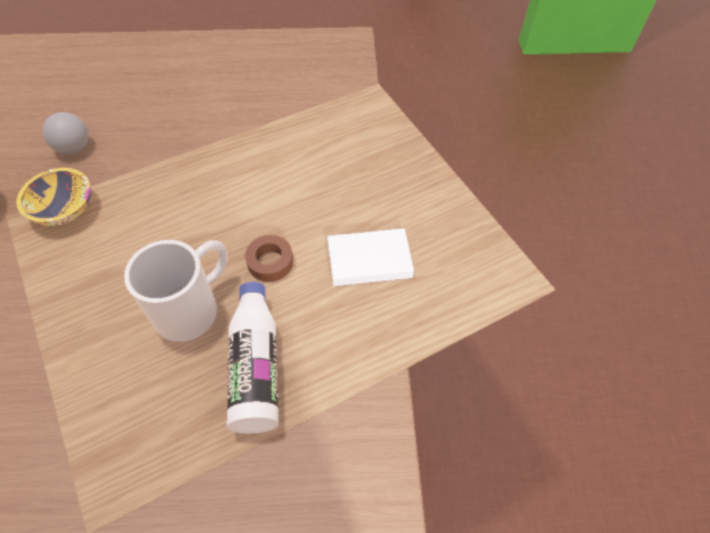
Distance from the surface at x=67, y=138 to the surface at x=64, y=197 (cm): 8.3
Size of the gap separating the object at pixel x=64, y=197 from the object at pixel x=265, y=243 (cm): 21.8
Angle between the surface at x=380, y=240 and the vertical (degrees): 90
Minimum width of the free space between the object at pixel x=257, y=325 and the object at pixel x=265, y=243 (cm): 2.3
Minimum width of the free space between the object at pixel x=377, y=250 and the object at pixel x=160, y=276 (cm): 12.2
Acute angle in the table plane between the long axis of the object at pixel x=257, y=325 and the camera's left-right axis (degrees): 84
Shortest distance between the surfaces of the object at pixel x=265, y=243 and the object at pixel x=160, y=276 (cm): 2.5
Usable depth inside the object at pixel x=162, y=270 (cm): 8.9
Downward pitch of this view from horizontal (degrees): 57
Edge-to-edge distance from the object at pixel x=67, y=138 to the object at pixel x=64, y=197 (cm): 4.3
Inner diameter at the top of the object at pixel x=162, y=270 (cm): 6.8
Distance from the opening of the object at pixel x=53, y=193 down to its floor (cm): 3.0
